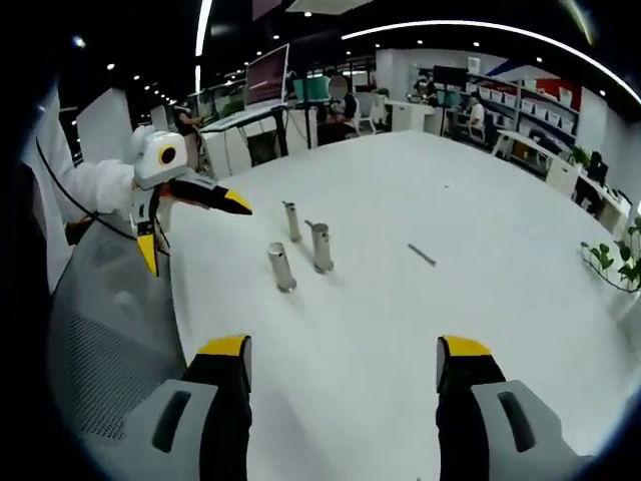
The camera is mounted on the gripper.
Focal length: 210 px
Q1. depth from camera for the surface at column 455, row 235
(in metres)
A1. 0.315

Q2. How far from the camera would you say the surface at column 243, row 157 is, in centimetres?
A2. 182.2

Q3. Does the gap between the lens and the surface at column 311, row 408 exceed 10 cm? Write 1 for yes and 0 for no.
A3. 1

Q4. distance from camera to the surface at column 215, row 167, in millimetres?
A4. 1847

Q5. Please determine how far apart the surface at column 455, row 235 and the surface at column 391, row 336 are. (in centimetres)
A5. 21.3

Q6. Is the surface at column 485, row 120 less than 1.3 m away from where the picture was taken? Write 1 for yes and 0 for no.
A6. 0

